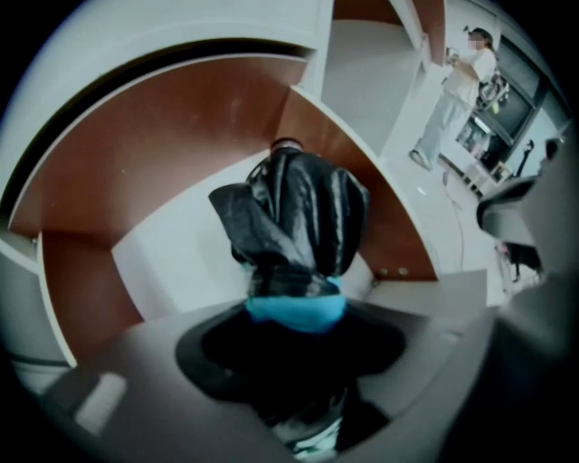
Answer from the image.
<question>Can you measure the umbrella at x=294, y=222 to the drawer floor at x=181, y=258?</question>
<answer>The umbrella at x=294, y=222 and the drawer floor at x=181, y=258 sit about 13.2 cm from each other.</answer>
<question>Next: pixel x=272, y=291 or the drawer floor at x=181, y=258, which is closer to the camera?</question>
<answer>Checking pixel x=272, y=291 against the drawer floor at x=181, y=258, the one with less depth is pixel x=272, y=291.</answer>
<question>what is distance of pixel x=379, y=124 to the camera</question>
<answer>Pixel x=379, y=124 appears at a camera distance of 38.8 cm.</answer>
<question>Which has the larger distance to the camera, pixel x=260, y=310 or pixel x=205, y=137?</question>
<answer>Of pixel x=260, y=310 and pixel x=205, y=137, the camera is farther from pixel x=205, y=137.</answer>
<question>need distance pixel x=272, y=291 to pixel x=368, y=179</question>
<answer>A straight line from pixel x=272, y=291 to pixel x=368, y=179 would be 12.6 cm long.</answer>
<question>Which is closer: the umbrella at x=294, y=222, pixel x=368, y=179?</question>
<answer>Weighing the umbrella at x=294, y=222 against pixel x=368, y=179 for camera distance, the nearer is the umbrella at x=294, y=222.</answer>
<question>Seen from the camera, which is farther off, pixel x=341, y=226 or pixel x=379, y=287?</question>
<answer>Comparing how far pixel x=341, y=226 and pixel x=379, y=287 are from the camera, the farther is pixel x=379, y=287.</answer>
